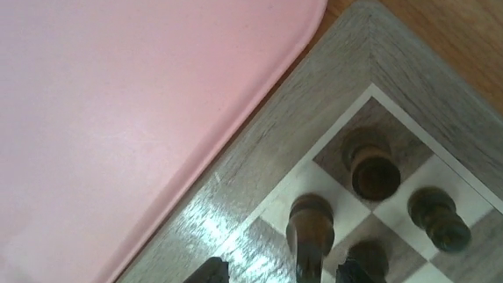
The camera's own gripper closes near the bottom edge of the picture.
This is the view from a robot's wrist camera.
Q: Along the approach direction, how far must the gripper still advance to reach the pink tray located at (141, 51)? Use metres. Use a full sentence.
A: Projected onto the approach axis, the distance from the fingertips to the pink tray located at (141, 51) comes to 0.077 metres.
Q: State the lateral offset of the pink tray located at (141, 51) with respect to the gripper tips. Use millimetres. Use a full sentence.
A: Taken left-right from the claw, the pink tray located at (141, 51) is located 61 millimetres left.
